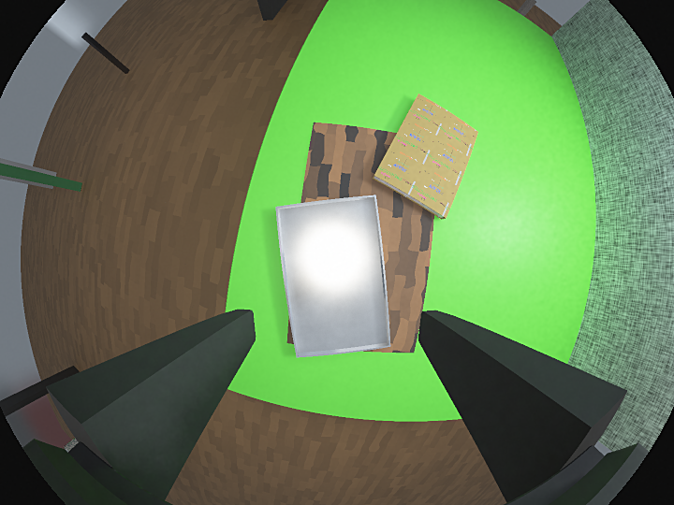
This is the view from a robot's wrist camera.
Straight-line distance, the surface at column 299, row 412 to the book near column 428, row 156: 129.2cm.
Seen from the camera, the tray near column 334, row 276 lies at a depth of 36.1cm.
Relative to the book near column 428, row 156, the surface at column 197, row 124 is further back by 64.1cm.
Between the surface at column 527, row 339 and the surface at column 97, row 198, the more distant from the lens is the surface at column 97, row 198.
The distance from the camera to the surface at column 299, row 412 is 103.2cm.
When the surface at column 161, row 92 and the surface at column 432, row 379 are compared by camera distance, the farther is the surface at column 161, row 92.
